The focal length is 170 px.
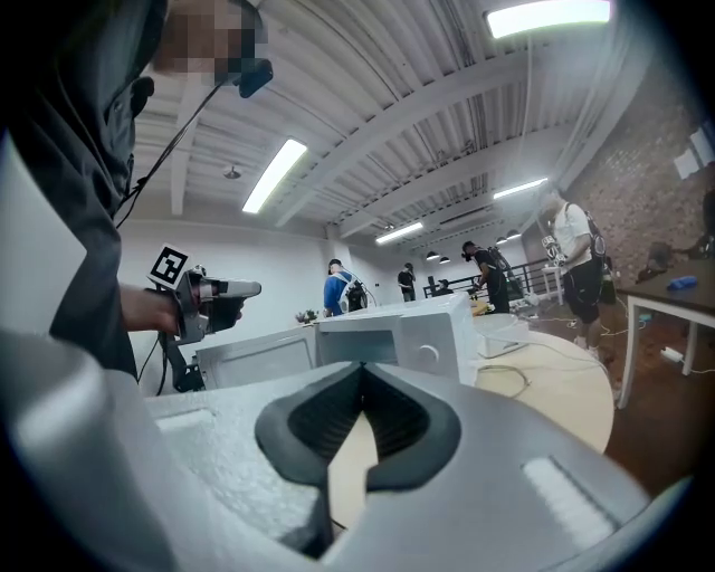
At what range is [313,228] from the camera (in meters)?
3.578

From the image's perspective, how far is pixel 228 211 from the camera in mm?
2244

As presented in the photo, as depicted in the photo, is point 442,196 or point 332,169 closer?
point 332,169

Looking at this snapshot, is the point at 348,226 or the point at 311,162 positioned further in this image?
the point at 348,226

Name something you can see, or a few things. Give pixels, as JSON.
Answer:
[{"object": "microwave", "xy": [391, 334]}]

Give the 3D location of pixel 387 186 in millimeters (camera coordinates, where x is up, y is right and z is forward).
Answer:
(1769, 461, 2830)

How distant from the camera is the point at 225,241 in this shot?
2.219m

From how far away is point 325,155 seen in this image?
6.211 ft

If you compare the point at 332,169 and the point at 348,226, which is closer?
the point at 332,169

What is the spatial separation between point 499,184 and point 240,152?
4970 millimetres

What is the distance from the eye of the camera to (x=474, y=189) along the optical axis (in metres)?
3.201

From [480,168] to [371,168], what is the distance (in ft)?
5.754

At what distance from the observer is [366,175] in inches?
97.05

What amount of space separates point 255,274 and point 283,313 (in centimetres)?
81.9

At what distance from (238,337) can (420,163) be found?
154.70 inches

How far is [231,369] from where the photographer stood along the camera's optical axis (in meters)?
0.339

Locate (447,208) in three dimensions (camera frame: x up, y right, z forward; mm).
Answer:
(1974, 2264, 3999)

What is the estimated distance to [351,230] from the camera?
12.319 ft
